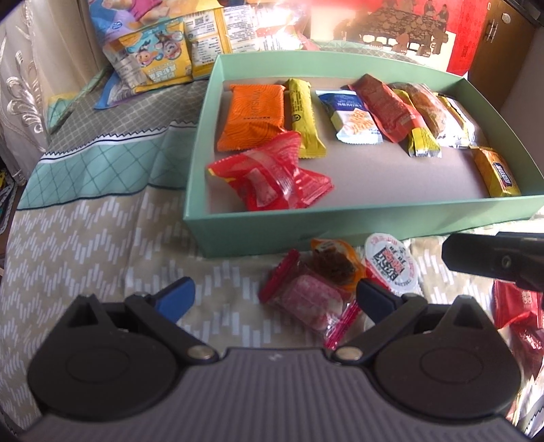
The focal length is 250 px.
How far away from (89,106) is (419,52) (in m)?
0.654

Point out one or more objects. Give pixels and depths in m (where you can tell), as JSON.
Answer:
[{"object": "orange-wrapped brown sweet", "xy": [335, 261], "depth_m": 0.159}, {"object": "green box", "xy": [340, 224], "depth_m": 0.153}, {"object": "round jelly cup", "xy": [390, 267], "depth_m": 0.153}, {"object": "red twisted wrapper", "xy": [268, 177], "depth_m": 0.175}, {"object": "yellow biscuit pack", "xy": [496, 175]}]

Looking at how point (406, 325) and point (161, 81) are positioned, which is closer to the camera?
point (406, 325)

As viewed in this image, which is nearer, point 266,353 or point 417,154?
point 266,353

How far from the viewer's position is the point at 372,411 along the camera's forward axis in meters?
0.039

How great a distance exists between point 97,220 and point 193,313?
0.136m

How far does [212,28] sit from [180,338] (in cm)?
35.6

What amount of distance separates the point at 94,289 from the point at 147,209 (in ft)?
0.280

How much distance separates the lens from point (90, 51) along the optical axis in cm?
32.0

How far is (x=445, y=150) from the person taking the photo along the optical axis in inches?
9.68

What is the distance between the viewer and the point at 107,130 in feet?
0.862

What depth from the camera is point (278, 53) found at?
262 mm

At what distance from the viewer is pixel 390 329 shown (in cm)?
6.9

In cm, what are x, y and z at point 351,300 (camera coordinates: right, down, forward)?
(5.0, 5.3, 15.3)

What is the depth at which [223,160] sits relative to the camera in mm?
190

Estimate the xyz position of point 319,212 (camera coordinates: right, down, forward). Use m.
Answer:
(0.025, -0.004, 0.138)

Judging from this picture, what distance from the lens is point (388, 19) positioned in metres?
0.334

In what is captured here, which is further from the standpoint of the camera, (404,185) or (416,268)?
(404,185)
